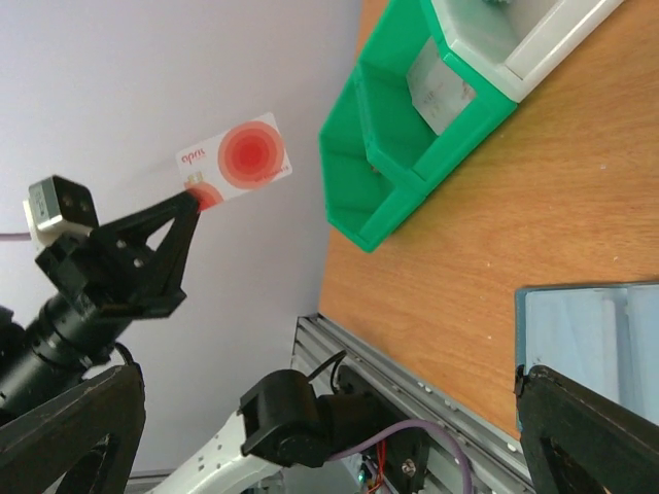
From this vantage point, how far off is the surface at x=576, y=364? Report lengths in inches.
About 9.9in.
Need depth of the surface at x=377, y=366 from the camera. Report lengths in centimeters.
About 49.3cm.
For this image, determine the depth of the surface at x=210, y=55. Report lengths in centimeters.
About 65.8cm.
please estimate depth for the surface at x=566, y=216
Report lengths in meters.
About 0.281m.
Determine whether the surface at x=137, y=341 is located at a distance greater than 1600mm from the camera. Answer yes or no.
No.
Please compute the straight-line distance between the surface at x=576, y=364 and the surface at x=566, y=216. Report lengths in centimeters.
About 10.0cm.
